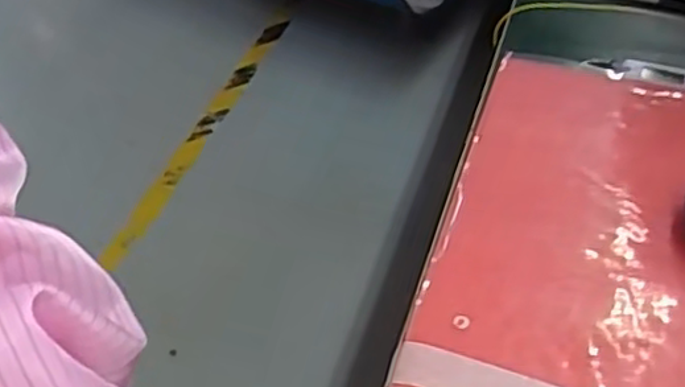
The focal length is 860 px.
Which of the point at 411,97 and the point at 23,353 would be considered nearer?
the point at 23,353

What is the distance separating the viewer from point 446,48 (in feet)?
5.740

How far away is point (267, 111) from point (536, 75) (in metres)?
1.292

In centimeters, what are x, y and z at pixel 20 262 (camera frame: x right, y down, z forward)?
(-10.2, 2.2, 27.5)

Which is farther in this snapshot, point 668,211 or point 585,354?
point 668,211

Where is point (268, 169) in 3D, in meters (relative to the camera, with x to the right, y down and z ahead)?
(-0.137, -0.044, 1.590)

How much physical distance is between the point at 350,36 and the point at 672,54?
1490 mm

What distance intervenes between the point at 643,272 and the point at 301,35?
5.330 feet

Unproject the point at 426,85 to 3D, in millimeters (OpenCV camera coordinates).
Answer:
(163, -209, 1645)

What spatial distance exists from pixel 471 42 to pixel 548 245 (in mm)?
1338

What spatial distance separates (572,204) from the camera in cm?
39.2

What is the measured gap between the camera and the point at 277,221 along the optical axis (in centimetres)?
146.1

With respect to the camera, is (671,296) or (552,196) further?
(552,196)

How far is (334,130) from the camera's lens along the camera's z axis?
166.7 centimetres

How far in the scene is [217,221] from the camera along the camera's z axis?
4.851 ft

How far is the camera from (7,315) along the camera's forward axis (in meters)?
0.233

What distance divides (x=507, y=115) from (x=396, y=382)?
173 mm

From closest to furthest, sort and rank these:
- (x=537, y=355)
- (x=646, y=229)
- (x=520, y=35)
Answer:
(x=537, y=355)
(x=646, y=229)
(x=520, y=35)

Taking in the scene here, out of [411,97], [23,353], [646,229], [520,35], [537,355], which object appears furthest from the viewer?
[411,97]

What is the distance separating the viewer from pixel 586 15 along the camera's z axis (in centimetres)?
50.9

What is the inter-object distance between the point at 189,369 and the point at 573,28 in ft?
3.020

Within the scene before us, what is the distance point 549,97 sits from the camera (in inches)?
17.43

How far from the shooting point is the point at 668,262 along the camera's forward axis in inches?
14.32
